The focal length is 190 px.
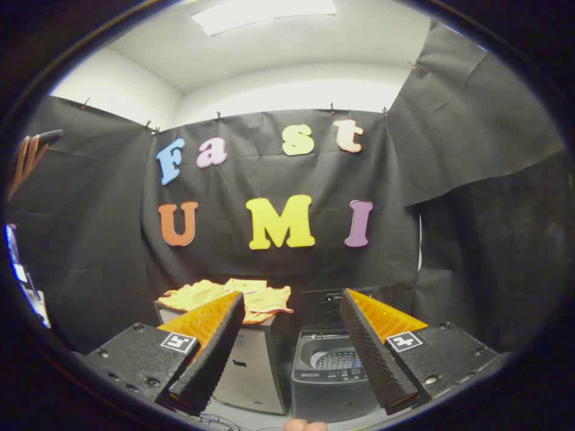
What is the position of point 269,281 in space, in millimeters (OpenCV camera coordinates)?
(-105, 423, 1028)

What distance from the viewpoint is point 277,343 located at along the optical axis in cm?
46.0

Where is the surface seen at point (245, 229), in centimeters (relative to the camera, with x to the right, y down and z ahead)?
(-23.5, 8.9, 105.7)

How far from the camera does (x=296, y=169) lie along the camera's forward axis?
107.2 centimetres

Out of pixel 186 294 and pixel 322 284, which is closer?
pixel 186 294

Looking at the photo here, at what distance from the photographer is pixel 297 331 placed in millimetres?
651

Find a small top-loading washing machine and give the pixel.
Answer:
(328,383)

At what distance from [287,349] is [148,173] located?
146.4 centimetres

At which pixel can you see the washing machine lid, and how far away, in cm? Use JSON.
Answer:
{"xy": [332, 306], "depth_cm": 61.6}

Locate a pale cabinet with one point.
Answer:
[254, 372]

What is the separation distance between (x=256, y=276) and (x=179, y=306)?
606 millimetres

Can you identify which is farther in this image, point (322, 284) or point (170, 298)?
point (322, 284)

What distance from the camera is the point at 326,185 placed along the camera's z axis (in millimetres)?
1040

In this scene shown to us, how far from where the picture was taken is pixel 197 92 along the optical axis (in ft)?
4.945

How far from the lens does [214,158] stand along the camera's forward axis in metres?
1.120

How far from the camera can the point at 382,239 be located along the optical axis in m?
0.973

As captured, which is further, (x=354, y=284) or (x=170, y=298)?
(x=354, y=284)

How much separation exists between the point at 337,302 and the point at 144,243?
49.30 inches

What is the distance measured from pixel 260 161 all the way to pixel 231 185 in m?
0.233

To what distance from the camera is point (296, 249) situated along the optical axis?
1.030 meters
